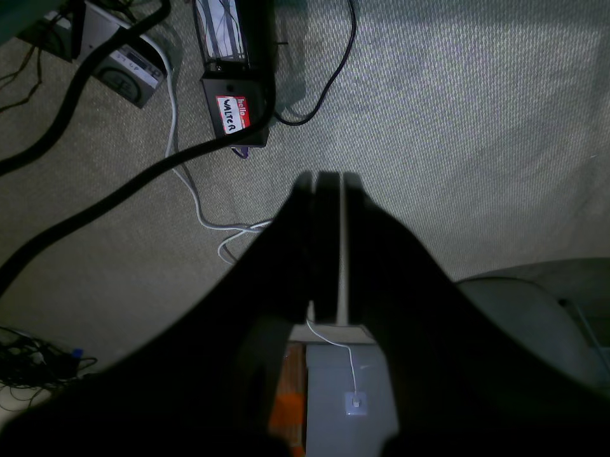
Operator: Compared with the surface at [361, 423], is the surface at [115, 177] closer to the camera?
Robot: Yes
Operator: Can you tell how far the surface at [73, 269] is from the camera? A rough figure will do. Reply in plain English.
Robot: The image puts the surface at [73, 269] at a depth of 112 centimetres.
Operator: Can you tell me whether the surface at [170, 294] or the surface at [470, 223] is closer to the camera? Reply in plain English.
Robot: Of the surface at [170, 294] and the surface at [470, 223], nearest the camera position is the surface at [470, 223].
